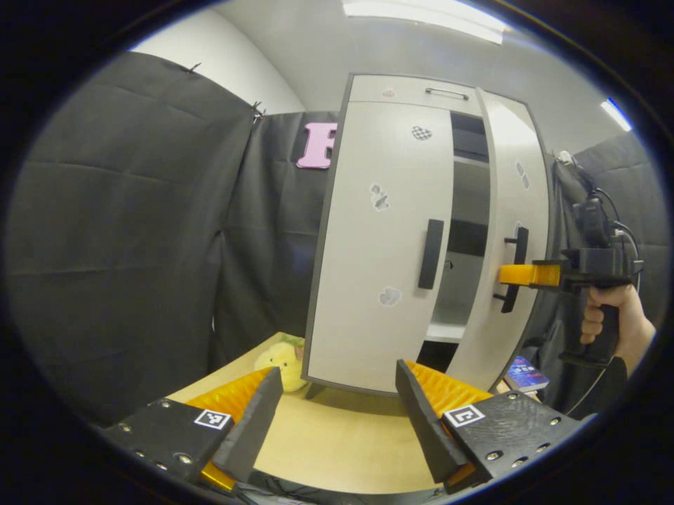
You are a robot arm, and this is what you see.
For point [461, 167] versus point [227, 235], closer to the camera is point [461, 167].
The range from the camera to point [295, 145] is 109 cm.
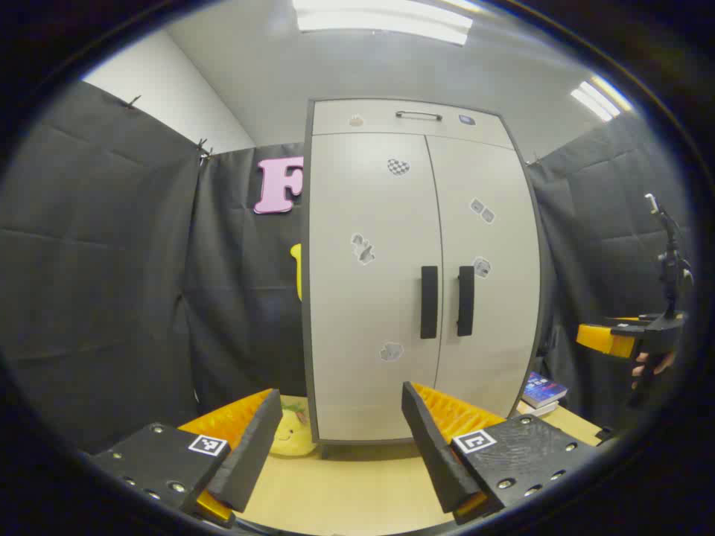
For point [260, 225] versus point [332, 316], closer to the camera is point [332, 316].
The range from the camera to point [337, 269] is 46 cm.
